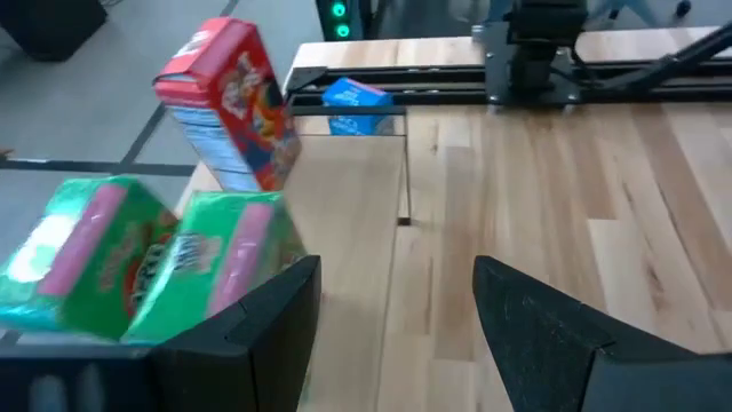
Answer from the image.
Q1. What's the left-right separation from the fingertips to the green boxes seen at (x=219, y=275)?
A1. left 6.7 cm

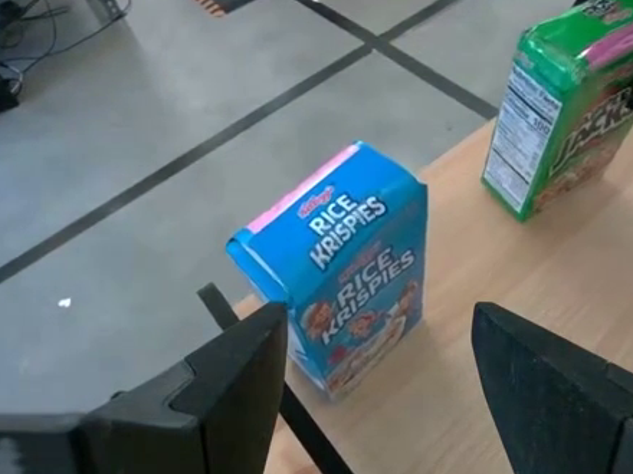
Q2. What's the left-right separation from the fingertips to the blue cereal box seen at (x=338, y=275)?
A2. left 1.2 cm

